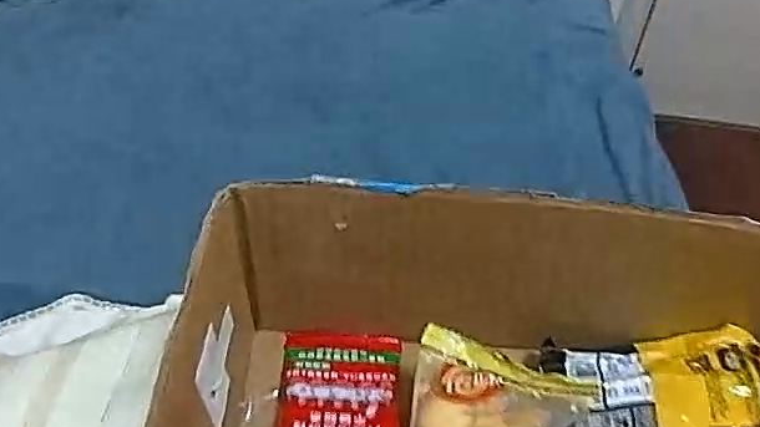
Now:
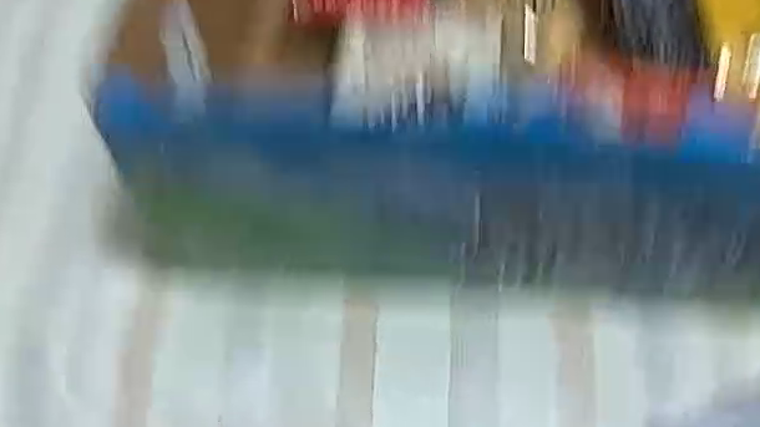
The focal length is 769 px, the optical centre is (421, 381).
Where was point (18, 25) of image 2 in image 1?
out of view
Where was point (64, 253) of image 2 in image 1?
out of view
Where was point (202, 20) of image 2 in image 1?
out of view
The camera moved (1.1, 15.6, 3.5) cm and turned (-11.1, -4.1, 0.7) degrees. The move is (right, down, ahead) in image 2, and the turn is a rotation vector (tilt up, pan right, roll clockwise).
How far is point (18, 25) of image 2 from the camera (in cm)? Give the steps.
Match in image 1: out of view, so can't triangulate
Depth ≈ 29.6 cm
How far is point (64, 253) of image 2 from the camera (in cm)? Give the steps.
Match in image 1: out of view, so can't triangulate
Depth ≈ 26.7 cm
